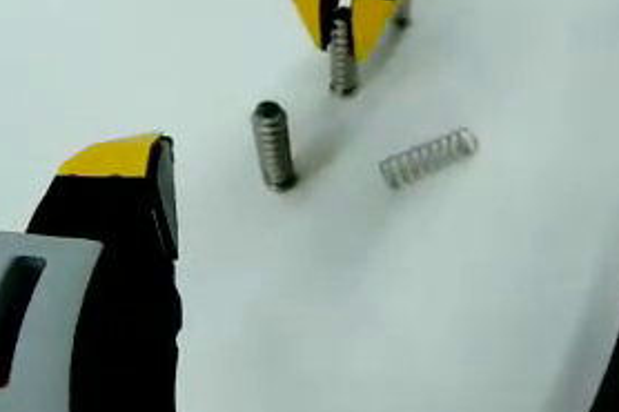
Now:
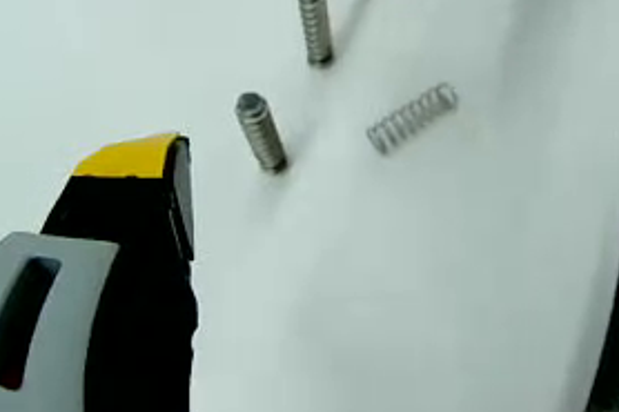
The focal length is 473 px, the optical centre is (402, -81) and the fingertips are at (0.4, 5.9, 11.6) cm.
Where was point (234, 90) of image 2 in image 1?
[255, 99]
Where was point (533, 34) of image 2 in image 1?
[558, 92]
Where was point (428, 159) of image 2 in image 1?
[441, 198]
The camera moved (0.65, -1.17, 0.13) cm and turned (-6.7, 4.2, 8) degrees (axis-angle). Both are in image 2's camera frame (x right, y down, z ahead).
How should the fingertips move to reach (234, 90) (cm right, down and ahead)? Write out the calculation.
Match in image 1: (255, 99)
Lens distortion: too large to triangulate
Depth by eye ≈ 26.0 cm
Right of the camera ≈ -10.1 cm
Down from the camera ≈ 10.3 cm
Offset = (right, down, depth) − fingertips = (-10.1, 10.3, 26.0) − (0.4, 5.9, 11.6) = (-10.5, 4.4, 14.4) cm
If I closed now, would that point be between the fingertips? no
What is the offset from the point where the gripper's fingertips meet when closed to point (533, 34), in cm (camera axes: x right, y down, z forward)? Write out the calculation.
Match in image 1: (558, 92)
Lens distortion: too large to triangulate
Depth by eye ≈ 30.2 cm
Right of the camera ≈ 8.8 cm
Down from the camera ≈ 7.7 cm
Offset = (right, down, depth) − fingertips = (8.8, 7.7, 30.2) − (0.4, 5.9, 11.6) = (8.4, 1.8, 18.6) cm
If I closed now, would that point be between the fingertips? no
